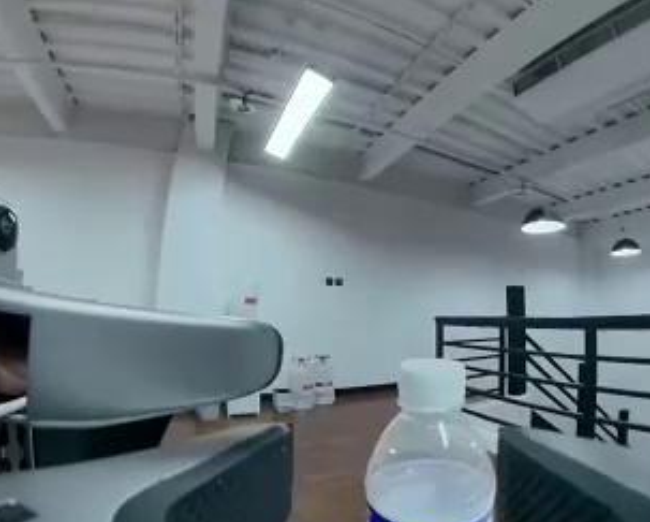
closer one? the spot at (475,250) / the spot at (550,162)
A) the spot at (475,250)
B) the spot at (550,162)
B
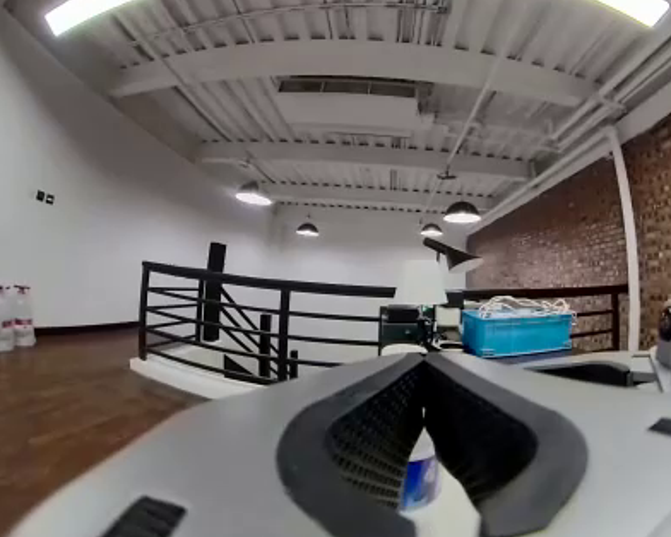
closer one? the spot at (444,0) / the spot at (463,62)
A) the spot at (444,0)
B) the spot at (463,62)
A
